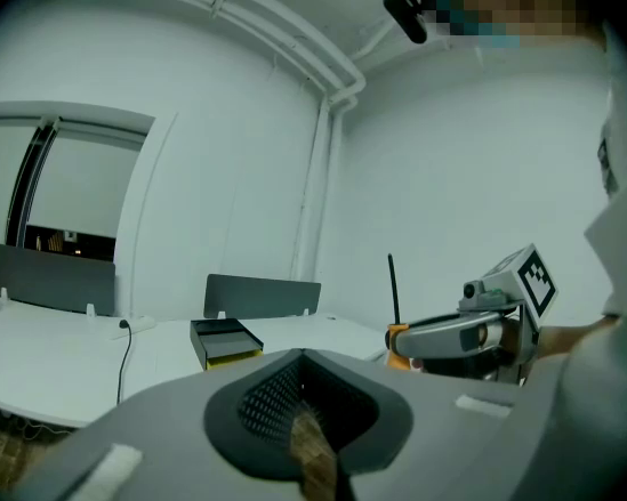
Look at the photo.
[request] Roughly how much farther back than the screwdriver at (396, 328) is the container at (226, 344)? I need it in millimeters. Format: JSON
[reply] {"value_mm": 345}
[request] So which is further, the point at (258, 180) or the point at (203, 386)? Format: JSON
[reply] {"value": "point at (258, 180)"}
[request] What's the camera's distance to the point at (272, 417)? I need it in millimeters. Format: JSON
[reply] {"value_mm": 59}
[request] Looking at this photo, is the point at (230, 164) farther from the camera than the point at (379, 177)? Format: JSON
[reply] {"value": false}
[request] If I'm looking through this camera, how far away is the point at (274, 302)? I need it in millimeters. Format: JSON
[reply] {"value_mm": 1027}
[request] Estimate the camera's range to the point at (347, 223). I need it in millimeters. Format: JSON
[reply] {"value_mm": 1393}
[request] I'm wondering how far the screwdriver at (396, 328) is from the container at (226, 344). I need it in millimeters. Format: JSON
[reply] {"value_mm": 564}
